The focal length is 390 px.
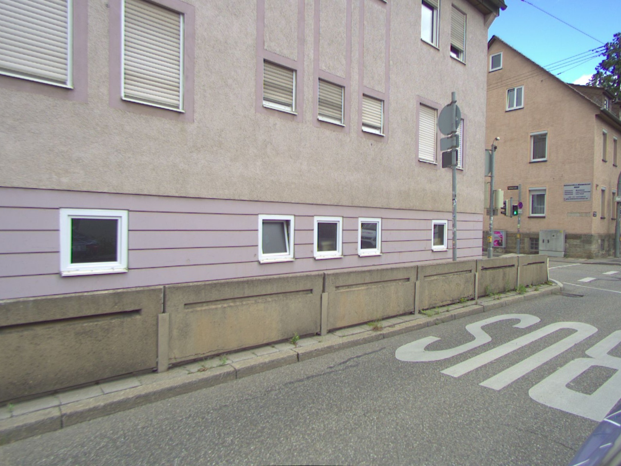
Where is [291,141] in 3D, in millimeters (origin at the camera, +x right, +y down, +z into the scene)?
(-347, -1578, 6853)

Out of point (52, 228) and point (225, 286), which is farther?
point (225, 286)

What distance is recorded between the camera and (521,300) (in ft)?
27.5

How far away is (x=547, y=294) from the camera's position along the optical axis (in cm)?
929

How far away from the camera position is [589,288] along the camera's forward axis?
34.3 ft

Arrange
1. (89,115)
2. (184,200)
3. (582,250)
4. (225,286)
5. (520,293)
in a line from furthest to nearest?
(582,250)
(520,293)
(225,286)
(184,200)
(89,115)

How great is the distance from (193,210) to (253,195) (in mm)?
1070

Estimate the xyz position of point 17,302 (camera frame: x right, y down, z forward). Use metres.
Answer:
(-3.32, 0.76, 4.34)

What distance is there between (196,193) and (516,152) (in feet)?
71.8

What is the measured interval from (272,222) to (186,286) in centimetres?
193

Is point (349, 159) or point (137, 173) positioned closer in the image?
point (137, 173)

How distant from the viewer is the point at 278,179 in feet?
22.0

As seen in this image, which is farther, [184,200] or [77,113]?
[184,200]

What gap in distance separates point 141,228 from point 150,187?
0.55m

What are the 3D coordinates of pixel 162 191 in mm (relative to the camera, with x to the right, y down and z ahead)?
(-2086, -569, 5417)

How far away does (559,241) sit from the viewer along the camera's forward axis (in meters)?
20.4

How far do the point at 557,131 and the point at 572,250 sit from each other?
6.14m

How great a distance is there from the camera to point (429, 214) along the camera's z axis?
9839mm

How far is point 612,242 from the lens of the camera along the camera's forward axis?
21.7 metres

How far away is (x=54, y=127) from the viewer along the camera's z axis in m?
4.53

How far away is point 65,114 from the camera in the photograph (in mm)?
4594

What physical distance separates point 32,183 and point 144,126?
1.48 m

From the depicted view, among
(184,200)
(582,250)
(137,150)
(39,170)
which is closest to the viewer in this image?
(39,170)
